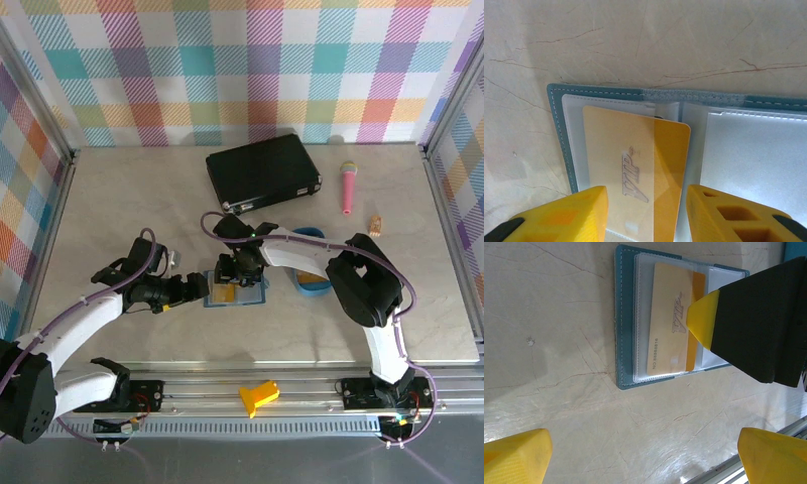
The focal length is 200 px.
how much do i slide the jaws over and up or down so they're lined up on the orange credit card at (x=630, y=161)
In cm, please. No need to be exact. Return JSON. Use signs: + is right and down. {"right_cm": -1, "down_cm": -1}
